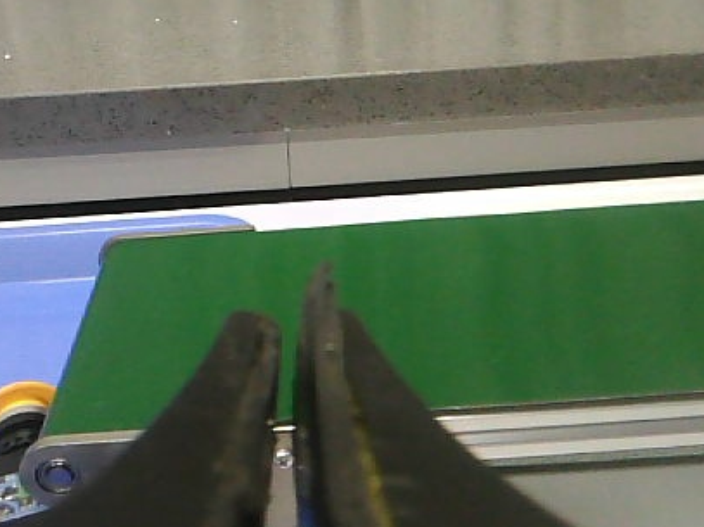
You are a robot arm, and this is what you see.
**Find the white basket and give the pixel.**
I can't answer that: there isn't a white basket in the photo.

